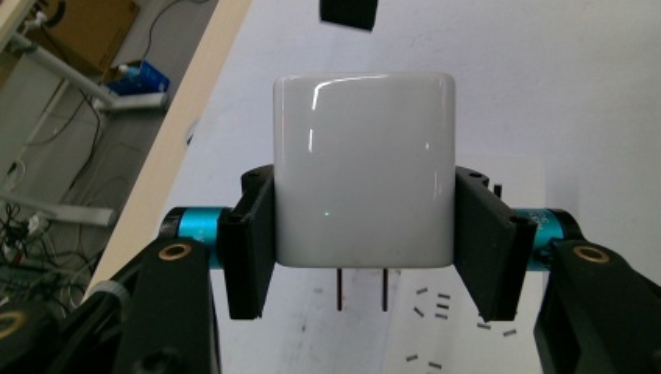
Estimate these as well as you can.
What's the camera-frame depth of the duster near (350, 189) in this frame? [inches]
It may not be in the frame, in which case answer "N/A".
N/A
